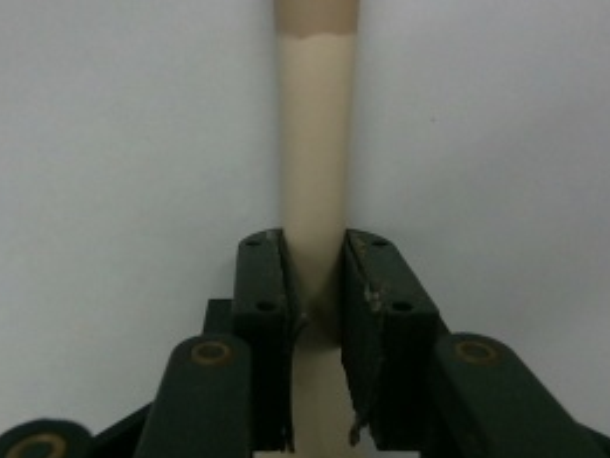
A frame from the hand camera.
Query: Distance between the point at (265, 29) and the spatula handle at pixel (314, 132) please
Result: about 3.9cm
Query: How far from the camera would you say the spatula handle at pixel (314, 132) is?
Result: about 9.0cm
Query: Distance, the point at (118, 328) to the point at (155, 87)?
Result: about 5.7cm
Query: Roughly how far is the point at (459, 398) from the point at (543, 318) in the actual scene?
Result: about 7.6cm
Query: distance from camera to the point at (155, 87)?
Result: about 11.2cm
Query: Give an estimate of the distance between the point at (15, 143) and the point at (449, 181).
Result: about 10.1cm
